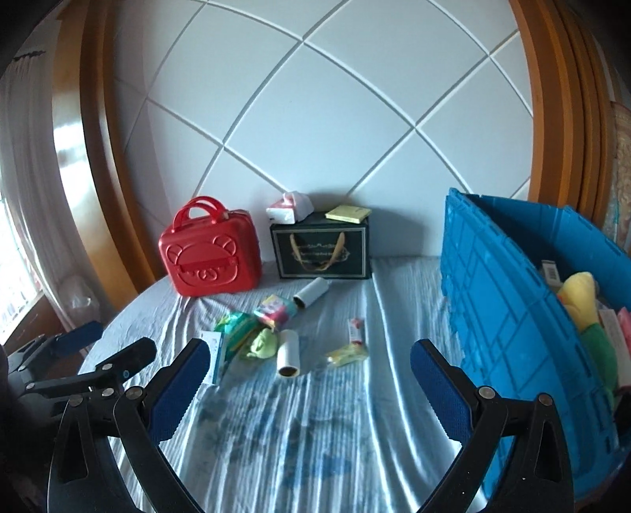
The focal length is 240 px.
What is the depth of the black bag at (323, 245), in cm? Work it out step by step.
Physical span ≈ 27.3 cm
Edges: (273, 245), (368, 245)
Span in the image = 368 - 273 = 95 px
Depth = focal length × physical span / span in the image = 240 × 27.3 / 95 = 69.0 cm
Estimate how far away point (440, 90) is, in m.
0.494
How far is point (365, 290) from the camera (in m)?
0.668
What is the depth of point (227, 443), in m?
0.341
